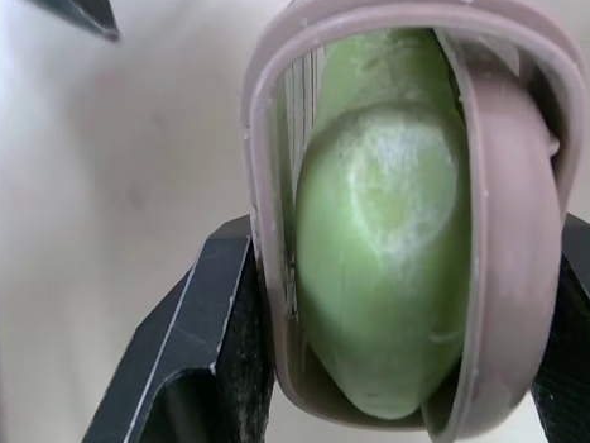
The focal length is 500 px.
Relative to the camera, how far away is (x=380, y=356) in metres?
0.061

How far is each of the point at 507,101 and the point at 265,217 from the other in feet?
0.110

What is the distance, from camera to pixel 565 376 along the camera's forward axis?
0.065 metres

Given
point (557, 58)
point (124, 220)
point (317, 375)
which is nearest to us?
point (557, 58)

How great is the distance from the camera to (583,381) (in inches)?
2.40

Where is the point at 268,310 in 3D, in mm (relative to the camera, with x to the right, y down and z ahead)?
(-4, 13, 73)

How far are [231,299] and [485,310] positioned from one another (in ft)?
0.101

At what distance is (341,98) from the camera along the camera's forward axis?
6.4 cm

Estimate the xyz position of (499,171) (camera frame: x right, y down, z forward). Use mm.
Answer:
(22, -5, 51)

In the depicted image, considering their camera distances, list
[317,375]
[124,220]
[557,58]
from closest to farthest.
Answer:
[557,58], [317,375], [124,220]

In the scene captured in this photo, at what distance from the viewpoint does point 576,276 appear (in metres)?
0.062

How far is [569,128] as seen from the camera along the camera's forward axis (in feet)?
0.203

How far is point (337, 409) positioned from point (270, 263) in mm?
26

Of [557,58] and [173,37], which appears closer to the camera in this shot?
[557,58]

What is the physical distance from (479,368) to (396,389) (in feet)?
0.038

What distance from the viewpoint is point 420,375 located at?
6.2cm

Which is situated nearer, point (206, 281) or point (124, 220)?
point (206, 281)

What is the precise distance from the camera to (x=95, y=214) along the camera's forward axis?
9.71 inches

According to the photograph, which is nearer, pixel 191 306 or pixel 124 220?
pixel 191 306

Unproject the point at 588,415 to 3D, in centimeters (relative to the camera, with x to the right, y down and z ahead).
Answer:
(3.7, 2.5, 6.0)

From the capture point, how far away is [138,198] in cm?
22.9
